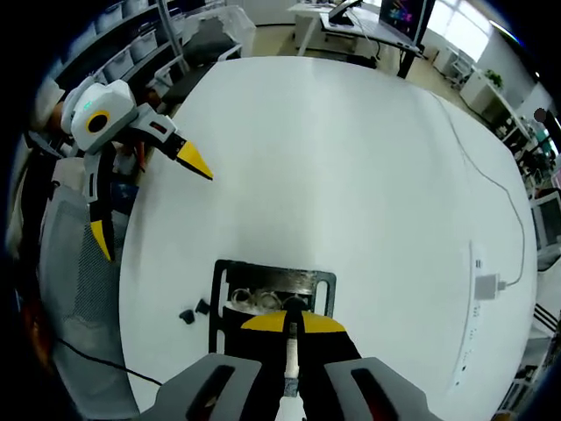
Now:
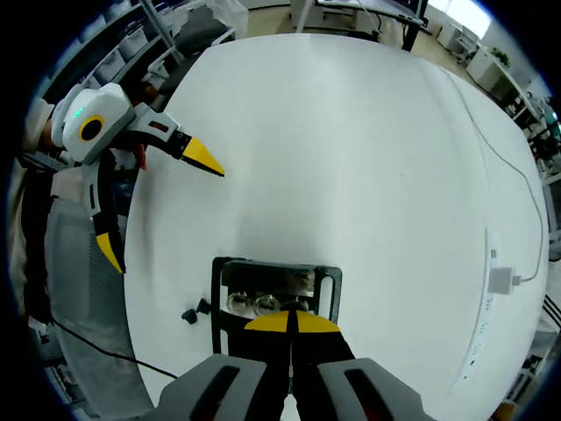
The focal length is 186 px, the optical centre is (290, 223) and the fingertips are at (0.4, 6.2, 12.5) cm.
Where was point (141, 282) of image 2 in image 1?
[137, 281]
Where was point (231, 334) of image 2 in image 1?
[228, 334]
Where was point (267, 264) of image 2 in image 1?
[268, 265]
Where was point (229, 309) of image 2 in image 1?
[232, 304]
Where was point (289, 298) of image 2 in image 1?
[290, 295]
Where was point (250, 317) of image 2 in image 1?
[252, 313]
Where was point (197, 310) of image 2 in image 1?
[195, 310]
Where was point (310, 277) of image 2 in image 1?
[309, 276]
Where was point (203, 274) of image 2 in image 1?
[201, 275]
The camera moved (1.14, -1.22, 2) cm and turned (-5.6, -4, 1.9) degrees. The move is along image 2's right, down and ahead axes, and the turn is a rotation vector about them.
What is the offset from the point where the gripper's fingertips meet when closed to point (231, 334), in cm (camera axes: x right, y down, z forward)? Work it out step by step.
Match in image 1: (228, 334)
Lens distortion: large, but it mostly cancels out here
Without the rotation = (228, 334) rotated by (5.6, 4, -1.9) degrees = (248, 310)
Parallax in y = 310 − 334 = -24 px
Pixels from centre = 310 − 223 = 87 px
Depth = (focal length × move down − pixels from centre × move ahead) ÷ parallax = (186 × (-1.22) − 87 × 2) ÷ (-24) = (-226.92 − 174) ÷ (-24) = -400.92 ÷ (-24) = 16.7 cm
Right of the camera ≈ -6.3 cm
Down from the camera ≈ 11.9 cm
Offset = (right, down, depth) − fingertips = (-6.3, 11.9, 16.7) − (0.4, 6.2, 12.5) = (-6.7, 5.7, 4.2) cm
Between the fingers? no
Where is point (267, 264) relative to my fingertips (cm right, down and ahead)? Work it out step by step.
Match in image 1: (268, 265)
Lens distortion: small
Without the rotation = (268, 265) rotated by (5.6, 4, -1.9) degrees = (282, 247)
Parallax in y = 247 − 264 = -17 px
Pixels from centre = 247 − 223 = 24 px
Depth = (focal length × move down − pixels from centre × move ahead) ÷ parallax = (186 × (-1.22) − 24 × 2) ÷ (-17) = (-226.92 − 48) ÷ (-17) = -274.92 ÷ (-17) = 16.2 cm
Right of the camera = (x − centre x) × depth ÷ focal length = (267 − 290) × 16.2 ÷ 186 = -2.0 cm
Down from the camera = (y − centre y) × depth ÷ focal length = (264 − 223) × 16.2 ÷ 186 = 3.6 cm
Offset = (right, down, depth) − fingertips = (-2.0, 3.6, 16.2) − (0.4, 6.2, 12.5) = (-2.4, -2.6, 3.7) cm
Between the fingers? no
